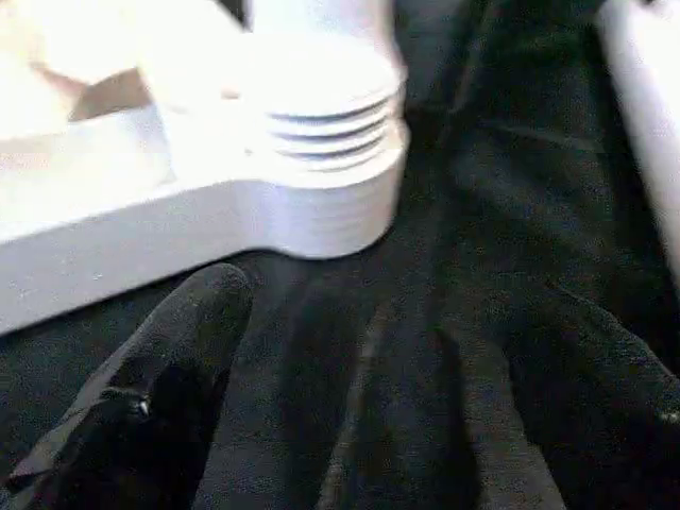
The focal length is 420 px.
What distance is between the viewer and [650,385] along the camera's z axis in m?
0.063

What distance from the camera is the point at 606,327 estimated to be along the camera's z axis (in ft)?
0.236

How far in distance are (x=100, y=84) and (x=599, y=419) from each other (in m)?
0.218

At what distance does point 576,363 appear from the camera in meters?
0.071

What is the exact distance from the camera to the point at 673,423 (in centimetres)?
5.8

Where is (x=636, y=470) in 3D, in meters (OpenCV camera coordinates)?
(0.042, 0.030, 0.059)

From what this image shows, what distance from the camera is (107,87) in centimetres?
18.9

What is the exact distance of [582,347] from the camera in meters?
0.072

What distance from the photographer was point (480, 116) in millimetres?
202

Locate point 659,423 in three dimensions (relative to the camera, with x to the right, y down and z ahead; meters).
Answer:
(0.045, 0.024, 0.059)

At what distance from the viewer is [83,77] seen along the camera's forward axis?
0.188 meters
